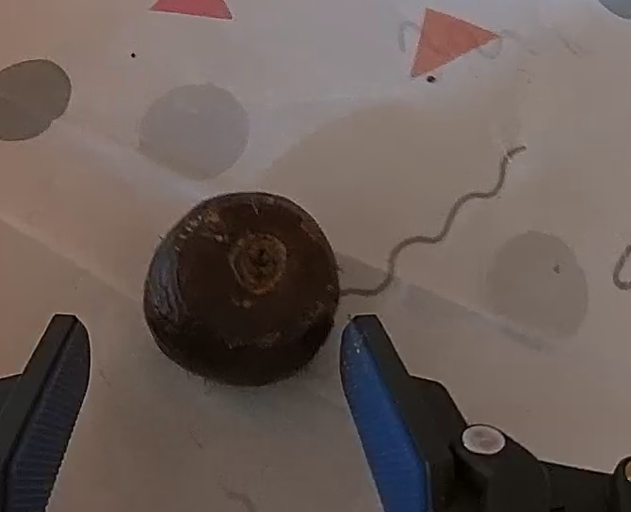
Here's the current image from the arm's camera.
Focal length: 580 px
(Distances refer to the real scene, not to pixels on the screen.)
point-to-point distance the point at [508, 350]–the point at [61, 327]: 4.1 in.
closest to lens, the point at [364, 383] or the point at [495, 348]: The point at [364, 383].
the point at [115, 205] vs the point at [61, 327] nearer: The point at [61, 327].
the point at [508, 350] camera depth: 5.5 in.
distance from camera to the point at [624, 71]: 6.8 in.
